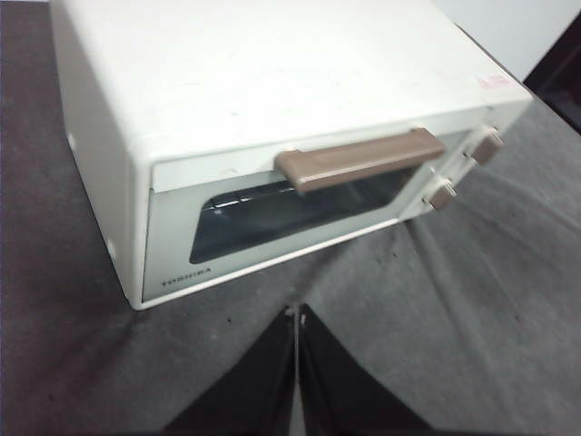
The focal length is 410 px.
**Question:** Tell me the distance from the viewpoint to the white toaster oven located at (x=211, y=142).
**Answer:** 21.8 cm

